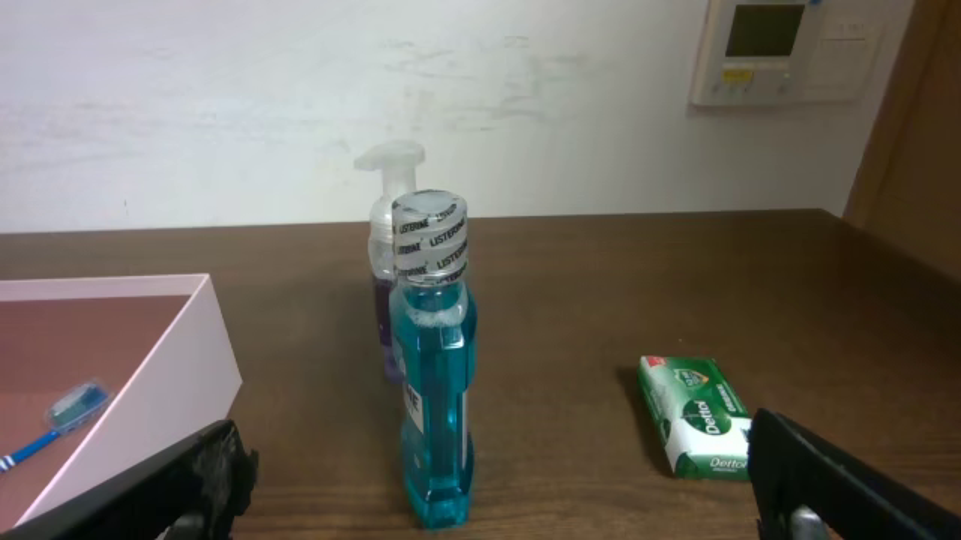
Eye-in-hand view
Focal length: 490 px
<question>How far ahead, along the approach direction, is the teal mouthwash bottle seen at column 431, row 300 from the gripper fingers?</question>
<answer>10.8 centimetres.</answer>
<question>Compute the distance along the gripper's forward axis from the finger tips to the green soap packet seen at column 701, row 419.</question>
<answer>15.5 centimetres.</answer>
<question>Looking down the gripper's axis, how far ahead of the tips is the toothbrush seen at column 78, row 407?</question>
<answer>17.6 centimetres.</answer>
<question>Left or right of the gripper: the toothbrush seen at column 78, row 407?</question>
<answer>Left.</answer>
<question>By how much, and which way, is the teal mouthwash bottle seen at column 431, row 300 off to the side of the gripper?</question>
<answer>Left 1.9 centimetres.</answer>
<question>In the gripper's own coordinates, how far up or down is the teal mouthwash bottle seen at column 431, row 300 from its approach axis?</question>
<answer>Down 2.6 centimetres.</answer>
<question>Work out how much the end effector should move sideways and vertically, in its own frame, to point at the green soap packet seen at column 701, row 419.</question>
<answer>Right 13.4 centimetres / down 13.1 centimetres.</answer>
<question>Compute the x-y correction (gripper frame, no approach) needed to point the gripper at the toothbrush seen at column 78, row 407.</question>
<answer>Left 26.2 centimetres / down 14.3 centimetres.</answer>
